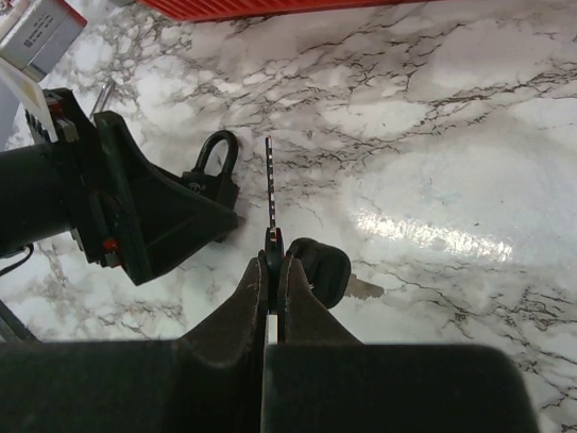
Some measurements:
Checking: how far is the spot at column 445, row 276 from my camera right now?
roughly 8.8 inches
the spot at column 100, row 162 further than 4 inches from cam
yes
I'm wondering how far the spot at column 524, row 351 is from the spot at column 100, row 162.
roughly 9.4 inches
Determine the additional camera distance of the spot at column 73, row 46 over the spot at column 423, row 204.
roughly 14.2 inches
